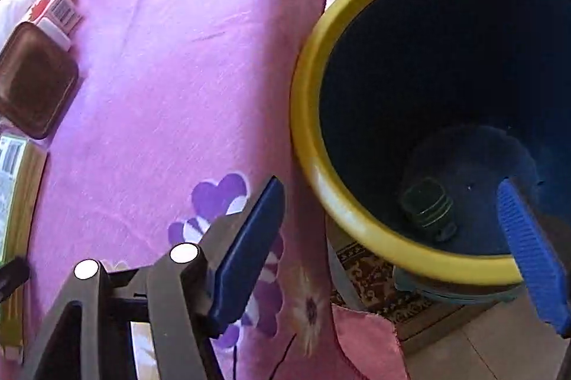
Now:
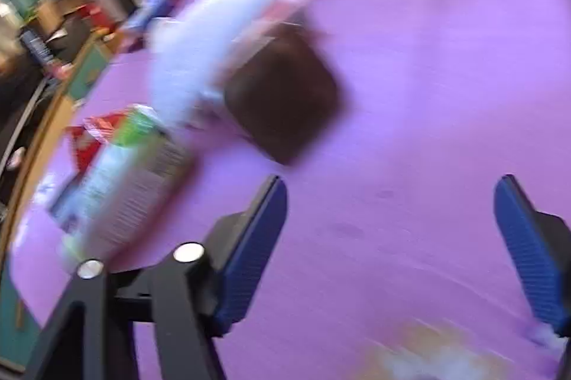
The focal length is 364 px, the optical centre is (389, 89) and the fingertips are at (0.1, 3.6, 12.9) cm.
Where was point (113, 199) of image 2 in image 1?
out of view
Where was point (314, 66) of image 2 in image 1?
[55, 50]
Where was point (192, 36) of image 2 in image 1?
out of view
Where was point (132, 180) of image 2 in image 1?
out of view
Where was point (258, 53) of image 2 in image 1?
[6, 52]
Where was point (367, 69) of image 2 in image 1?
[103, 40]
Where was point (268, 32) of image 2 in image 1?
[15, 32]
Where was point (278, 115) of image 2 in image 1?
[35, 100]
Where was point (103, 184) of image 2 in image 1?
out of view
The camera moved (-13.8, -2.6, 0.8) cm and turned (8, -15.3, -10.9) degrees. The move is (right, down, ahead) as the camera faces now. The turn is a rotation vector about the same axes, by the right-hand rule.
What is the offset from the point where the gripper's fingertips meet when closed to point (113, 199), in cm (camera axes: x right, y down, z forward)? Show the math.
Match in image 1: out of view, so can't triangulate
Estimated depth ≈ 18.8 cm
Right of the camera ≈ -19.0 cm
Down from the camera ≈ 7.6 cm
Offset = (right, down, depth) − fingertips = (-19.0, 7.6, 18.8) − (0.1, 3.6, 12.9) = (-19.1, 4.0, 5.9) cm
Is that point where the fingertips would close? no
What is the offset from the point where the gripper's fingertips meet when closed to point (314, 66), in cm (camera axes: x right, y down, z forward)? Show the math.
Match in image 1: (55, 50)
Lens distortion: too large to triangulate
Estimated depth ≈ 22.7 cm
Right of the camera = (x − centre x) × depth / focal length = (314 − 389) × 22.7 / 364 = -4.7 cm
Down from the camera = (y − centre y) × depth / focal length = (66 − 89) × 22.7 / 364 = -1.4 cm
Offset = (right, down, depth) − fingertips = (-4.7, -1.4, 22.7) − (0.1, 3.6, 12.9) = (-4.8, -5.0, 9.8) cm
Is that point where the fingertips would close? no
